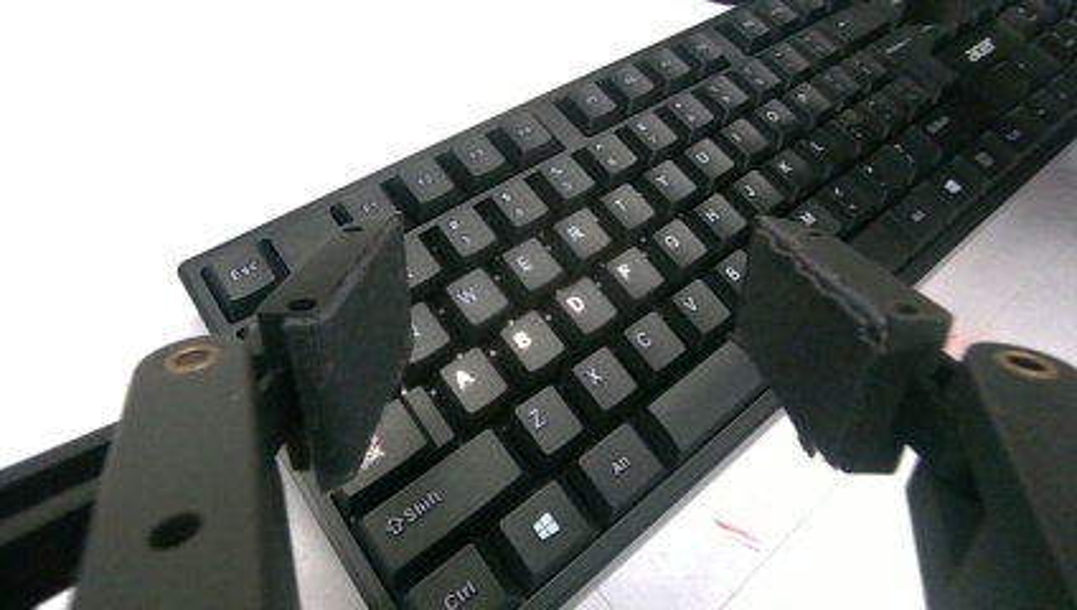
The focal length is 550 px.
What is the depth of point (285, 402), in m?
0.077
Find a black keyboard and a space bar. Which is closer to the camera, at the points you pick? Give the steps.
Black keyboard: pixel (831, 118), depth ≈ 20.9 cm
Space bar: pixel (707, 397), depth ≈ 14.8 cm
Compare the depths: 14.8 < 20.9
Closer to the camera: space bar
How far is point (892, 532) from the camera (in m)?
0.155
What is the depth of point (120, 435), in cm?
6.1
